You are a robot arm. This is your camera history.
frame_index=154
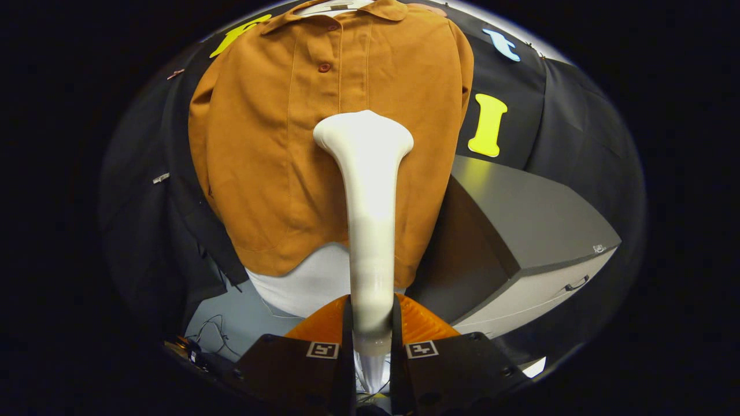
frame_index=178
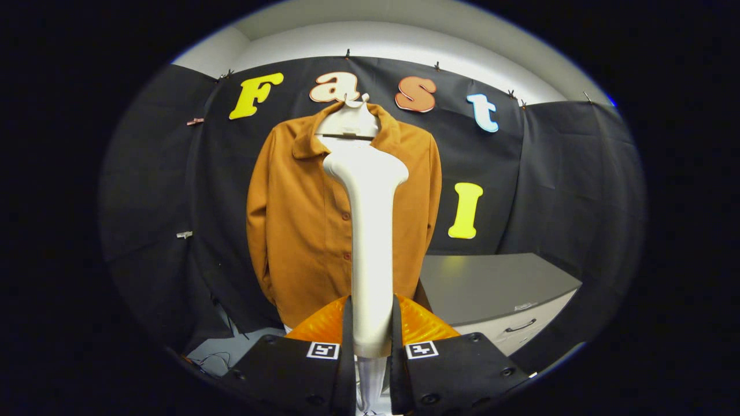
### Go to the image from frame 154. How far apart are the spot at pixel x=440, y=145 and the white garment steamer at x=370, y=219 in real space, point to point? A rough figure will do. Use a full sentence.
The segment joining the spot at pixel x=440, y=145 and the white garment steamer at x=370, y=219 has a length of 6 inches.

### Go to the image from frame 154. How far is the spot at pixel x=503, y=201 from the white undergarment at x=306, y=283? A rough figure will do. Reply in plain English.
Straight-line distance, the spot at pixel x=503, y=201 to the white undergarment at x=306, y=283: 14 inches.

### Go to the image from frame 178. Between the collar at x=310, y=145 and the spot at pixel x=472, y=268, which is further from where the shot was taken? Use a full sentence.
Measured from the camera, the farther of the spot at pixel x=472, y=268 and the collar at x=310, y=145 is the spot at pixel x=472, y=268.

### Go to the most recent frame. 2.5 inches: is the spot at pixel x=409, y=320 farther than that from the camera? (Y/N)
Y

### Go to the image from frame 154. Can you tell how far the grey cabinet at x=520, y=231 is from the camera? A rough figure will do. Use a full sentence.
Looking through the camera, the grey cabinet at x=520, y=231 is about 5 inches away.

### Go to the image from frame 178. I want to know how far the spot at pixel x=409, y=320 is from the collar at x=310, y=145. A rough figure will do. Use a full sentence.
The vector from the spot at pixel x=409, y=320 to the collar at x=310, y=145 has a length of 15 inches.

